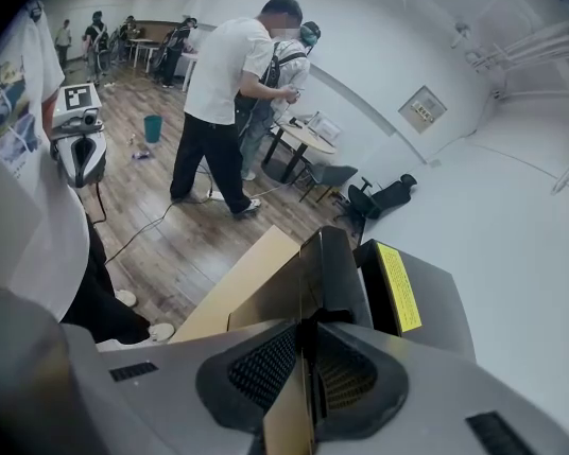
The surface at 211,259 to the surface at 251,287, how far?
0.863 meters
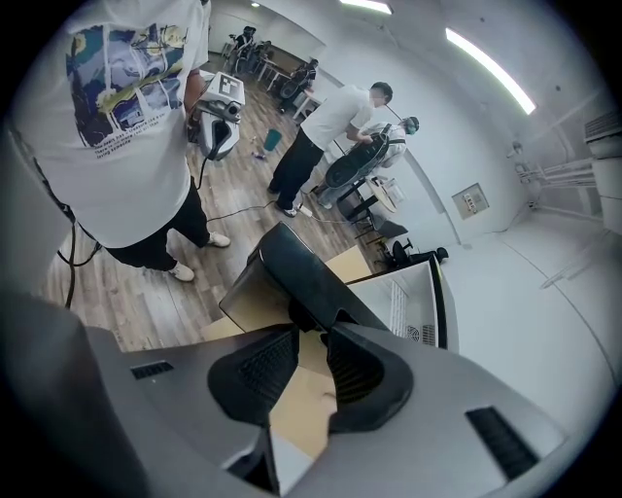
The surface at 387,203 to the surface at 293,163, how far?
1.528 meters
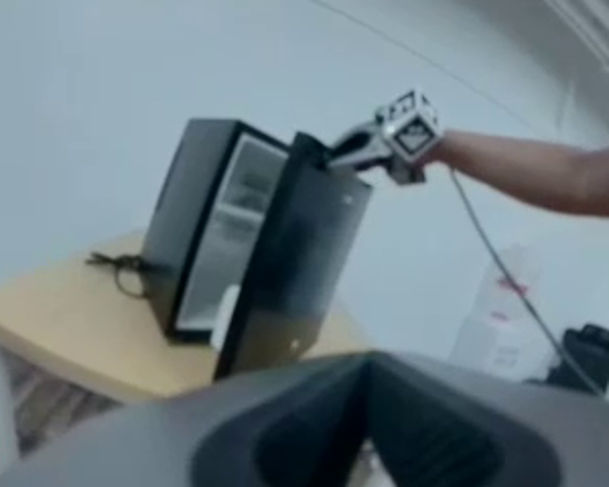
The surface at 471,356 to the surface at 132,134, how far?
2.139 meters
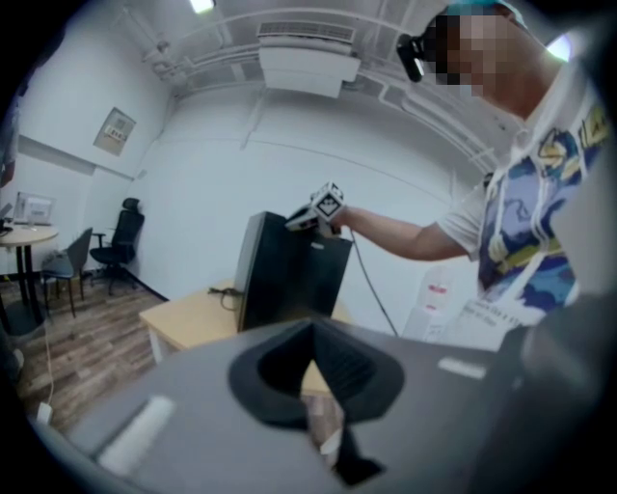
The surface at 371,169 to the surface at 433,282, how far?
1.371 meters
